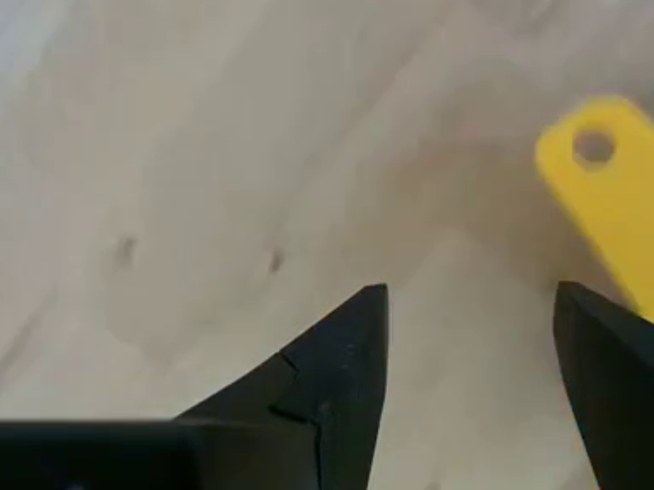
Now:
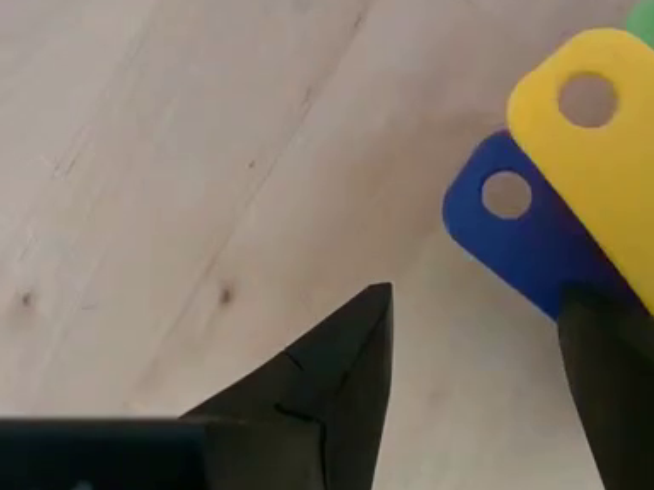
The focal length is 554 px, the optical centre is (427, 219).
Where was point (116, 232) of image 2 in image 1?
[200, 202]
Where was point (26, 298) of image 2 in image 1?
[127, 245]
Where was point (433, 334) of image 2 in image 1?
[438, 315]
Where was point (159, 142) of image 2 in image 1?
[241, 136]
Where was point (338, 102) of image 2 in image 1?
[384, 120]
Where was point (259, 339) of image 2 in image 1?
[299, 300]
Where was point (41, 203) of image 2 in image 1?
[147, 173]
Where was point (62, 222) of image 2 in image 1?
[161, 189]
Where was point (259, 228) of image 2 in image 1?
[310, 213]
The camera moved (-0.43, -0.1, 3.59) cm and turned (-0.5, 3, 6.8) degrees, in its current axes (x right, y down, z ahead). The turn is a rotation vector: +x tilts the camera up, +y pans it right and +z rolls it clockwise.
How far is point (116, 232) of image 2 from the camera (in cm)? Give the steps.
In image 1: (200, 202)
Lens distortion: small
Without the rotation = (200, 202) rotated by (0.5, -3, -6.8) degrees = (165, 226)
Parallax in x = 165 - 116 = 49 px
Pixels from centre = 165 - 427 = -262 px
Depth = (focal length * move right - pixels from centre * move ahead) / parallax = (554 * (-0.43) - (-262) * 3.59) / 49 = (-238.22 - (-940.58)) / 49 = 702.36 / 49 = 14.3 cm
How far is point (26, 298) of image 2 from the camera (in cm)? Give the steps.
In image 1: (127, 245)
Lens distortion: small
Without the rotation = (127, 245) rotated by (0.5, -3, -6.8) degrees = (94, 279)
Parallax in x = 94 - 26 = 68 px
Pixels from centre = 94 - 427 = -333 px
Depth = (focal length * move right - pixels from centre * move ahead) / parallax = (554 * (-0.43) - (-333) * 3.59) / 68 = (-238.22 - (-1195.47)) / 68 = 957.25 / 68 = 14.1 cm
